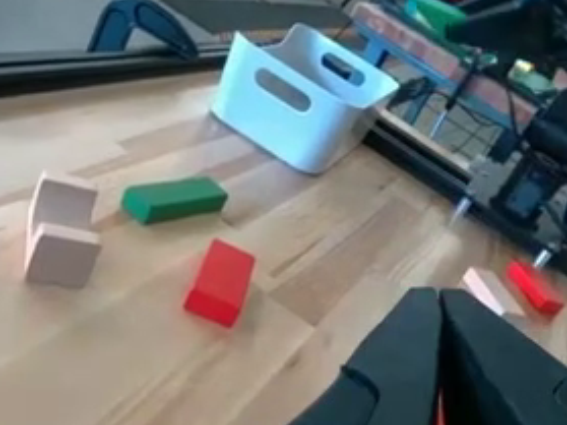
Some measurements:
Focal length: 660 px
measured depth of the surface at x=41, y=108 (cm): 51.3
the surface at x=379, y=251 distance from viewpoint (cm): 55.9
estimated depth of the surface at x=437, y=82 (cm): 178.8
